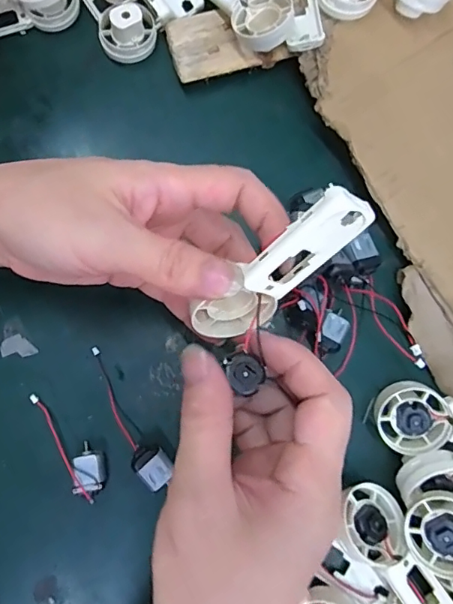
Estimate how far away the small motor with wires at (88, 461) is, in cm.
29.7
